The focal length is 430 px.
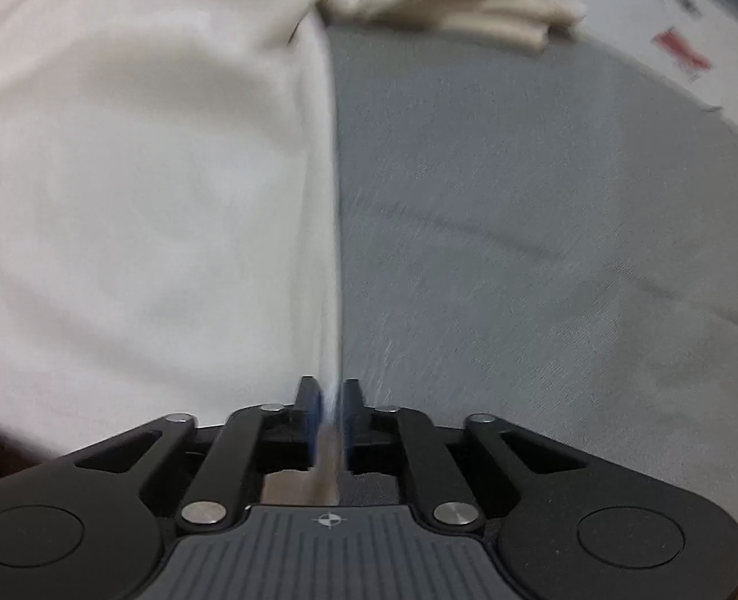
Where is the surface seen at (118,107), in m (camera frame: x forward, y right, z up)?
(0.176, -0.126, 0.099)

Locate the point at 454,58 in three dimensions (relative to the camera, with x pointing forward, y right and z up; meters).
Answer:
(0.216, 0.052, 0.138)

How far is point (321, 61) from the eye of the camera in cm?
19.0

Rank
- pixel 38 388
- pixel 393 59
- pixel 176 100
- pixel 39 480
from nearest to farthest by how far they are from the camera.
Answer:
pixel 39 480 < pixel 38 388 < pixel 176 100 < pixel 393 59

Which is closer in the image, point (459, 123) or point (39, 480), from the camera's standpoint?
point (39, 480)

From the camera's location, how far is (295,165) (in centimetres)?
18.2

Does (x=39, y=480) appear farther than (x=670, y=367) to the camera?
No

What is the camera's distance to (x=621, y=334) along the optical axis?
18.8 cm

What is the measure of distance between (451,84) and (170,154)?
0.493 feet

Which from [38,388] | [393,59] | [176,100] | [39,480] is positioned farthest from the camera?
[393,59]

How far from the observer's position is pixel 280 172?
0.181 meters

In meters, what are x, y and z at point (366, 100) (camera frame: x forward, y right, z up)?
(0.201, 0.000, 0.101)

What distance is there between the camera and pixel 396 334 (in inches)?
6.88

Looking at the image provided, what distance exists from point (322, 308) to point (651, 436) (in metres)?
0.179

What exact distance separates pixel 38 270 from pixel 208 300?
3.71 inches

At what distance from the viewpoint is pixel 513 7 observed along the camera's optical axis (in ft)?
0.706

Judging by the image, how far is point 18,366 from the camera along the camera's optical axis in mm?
147

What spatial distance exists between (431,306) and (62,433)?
0.162m

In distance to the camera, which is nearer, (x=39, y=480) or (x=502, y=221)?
(x=39, y=480)

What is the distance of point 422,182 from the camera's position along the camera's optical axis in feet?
0.632

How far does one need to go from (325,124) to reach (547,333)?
138 millimetres

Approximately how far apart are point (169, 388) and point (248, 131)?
11.9 cm

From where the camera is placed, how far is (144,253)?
0.166m
